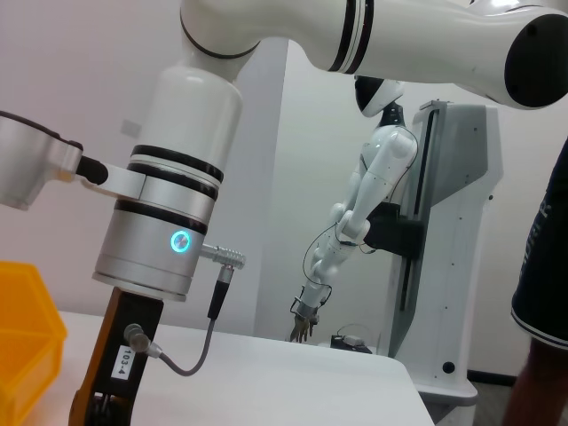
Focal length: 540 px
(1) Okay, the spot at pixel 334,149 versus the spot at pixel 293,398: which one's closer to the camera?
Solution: spot at pixel 293,398
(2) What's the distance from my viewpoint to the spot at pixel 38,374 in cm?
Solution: 43.2
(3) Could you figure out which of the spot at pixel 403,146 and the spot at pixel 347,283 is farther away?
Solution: spot at pixel 347,283
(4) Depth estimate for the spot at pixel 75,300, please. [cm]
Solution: 77.3
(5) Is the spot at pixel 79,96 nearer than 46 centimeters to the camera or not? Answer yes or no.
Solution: no
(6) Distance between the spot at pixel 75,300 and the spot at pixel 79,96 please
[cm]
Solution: 28.6
